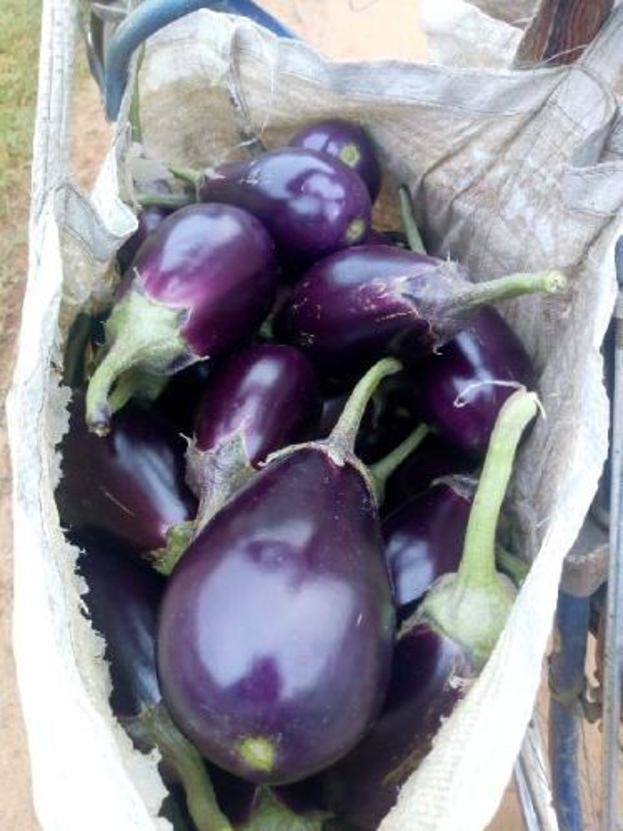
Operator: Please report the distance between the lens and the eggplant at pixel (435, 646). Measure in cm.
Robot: 63 cm.
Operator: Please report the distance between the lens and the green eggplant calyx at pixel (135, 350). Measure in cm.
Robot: 68 cm.
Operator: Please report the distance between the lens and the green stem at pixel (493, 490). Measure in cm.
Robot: 63 cm.
